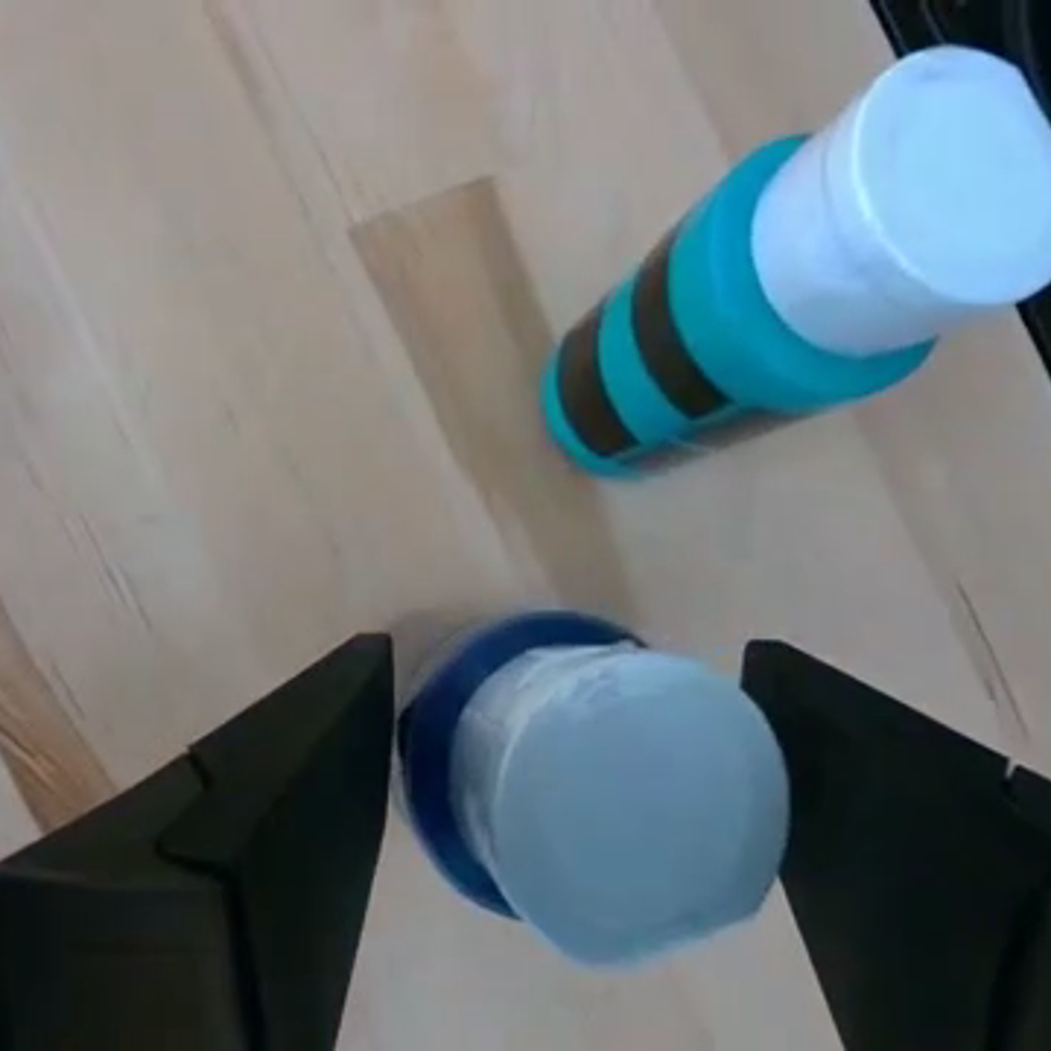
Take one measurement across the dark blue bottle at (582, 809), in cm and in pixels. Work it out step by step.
Real span ≈ 2.6 cm
Edges: (522, 920), (667, 656)
Apparent span = √((667 − 522)² + (920 − 656)²) = 301 px
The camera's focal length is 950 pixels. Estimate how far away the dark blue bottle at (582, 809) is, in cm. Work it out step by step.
Depth = focal length × real span / apparent span = 950 × 2.6 / 301 = 8.2 cm
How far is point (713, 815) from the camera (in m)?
0.084
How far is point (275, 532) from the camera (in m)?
0.174
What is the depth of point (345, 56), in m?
0.186
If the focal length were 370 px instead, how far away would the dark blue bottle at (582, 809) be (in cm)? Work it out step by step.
Depth = focal length × real span / apparent span = 370 × 2.6 / 301 = 3.2 cm
